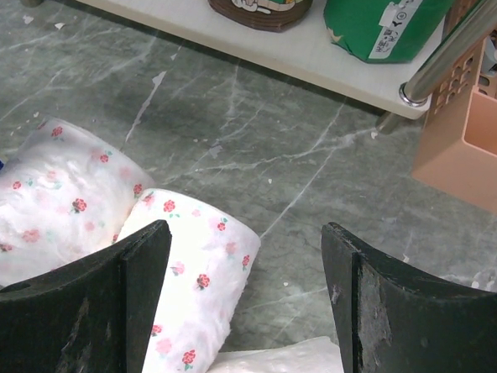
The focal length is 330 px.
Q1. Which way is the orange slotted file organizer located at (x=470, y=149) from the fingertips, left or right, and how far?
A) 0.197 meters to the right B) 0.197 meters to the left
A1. A) 0.197 meters to the right

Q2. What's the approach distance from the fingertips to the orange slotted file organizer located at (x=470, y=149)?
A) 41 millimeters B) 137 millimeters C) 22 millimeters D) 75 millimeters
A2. B) 137 millimeters

